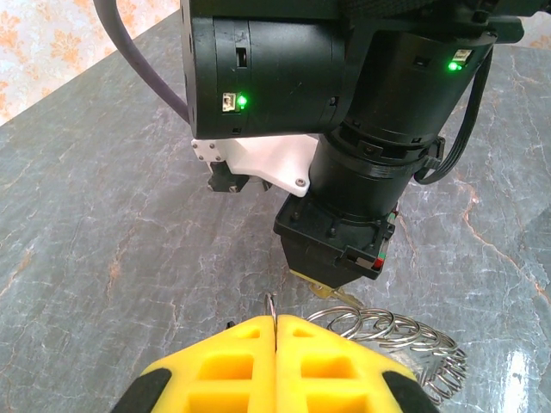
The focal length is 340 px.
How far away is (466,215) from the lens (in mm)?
325

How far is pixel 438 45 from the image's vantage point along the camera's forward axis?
11.9cm

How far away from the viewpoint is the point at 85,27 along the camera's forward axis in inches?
22.93

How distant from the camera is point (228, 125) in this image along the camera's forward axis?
12.4cm

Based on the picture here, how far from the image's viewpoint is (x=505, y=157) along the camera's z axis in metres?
0.367

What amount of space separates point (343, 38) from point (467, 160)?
316 mm

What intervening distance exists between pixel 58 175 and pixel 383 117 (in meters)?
0.415

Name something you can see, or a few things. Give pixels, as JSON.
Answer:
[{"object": "keyring", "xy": [387, 329]}]

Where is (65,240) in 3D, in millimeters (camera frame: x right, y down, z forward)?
(-215, 35, 352)

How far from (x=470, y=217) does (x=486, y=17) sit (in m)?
0.254

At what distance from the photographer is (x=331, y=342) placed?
7.4 centimetres

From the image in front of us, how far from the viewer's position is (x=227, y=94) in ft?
0.374

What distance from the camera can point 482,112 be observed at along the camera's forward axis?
16.49 inches

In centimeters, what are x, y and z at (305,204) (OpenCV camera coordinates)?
(2.0, -0.2, 19.9)

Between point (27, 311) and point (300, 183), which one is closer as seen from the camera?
point (300, 183)

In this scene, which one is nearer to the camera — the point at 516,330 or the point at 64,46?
the point at 516,330

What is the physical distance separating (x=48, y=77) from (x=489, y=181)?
0.656 meters

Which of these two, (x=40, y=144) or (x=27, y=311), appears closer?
(x=27, y=311)
